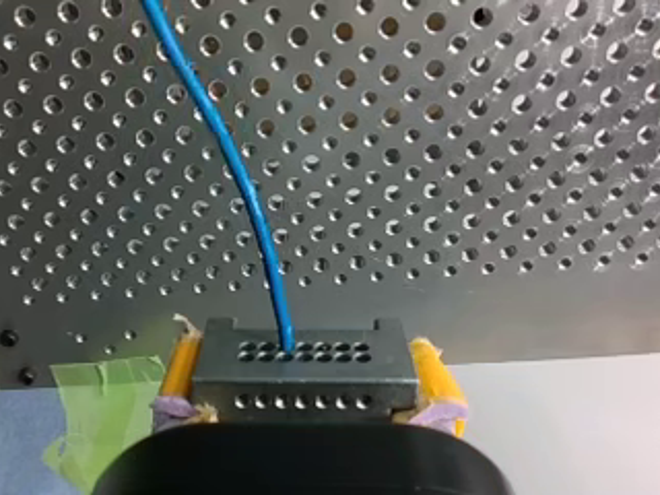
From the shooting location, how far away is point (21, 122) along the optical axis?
29.7cm

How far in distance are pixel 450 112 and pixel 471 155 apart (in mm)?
25

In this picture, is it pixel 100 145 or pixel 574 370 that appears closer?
pixel 100 145

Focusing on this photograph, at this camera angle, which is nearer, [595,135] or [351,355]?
[351,355]

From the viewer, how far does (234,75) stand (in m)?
0.286

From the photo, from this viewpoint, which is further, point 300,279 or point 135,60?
point 300,279

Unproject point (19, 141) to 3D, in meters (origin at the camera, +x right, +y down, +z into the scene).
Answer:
(-0.153, -0.052, 0.302)

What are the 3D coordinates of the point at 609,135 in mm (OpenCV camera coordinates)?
(132, -53, 305)

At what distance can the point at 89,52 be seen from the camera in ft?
0.920

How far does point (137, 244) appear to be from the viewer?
33.6 cm

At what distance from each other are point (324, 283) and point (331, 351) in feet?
0.752

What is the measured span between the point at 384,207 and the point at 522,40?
99 mm

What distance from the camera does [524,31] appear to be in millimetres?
279

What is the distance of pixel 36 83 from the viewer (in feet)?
0.942

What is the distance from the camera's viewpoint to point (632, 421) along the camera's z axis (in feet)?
1.394

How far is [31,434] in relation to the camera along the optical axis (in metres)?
0.456

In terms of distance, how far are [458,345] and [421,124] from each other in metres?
0.138
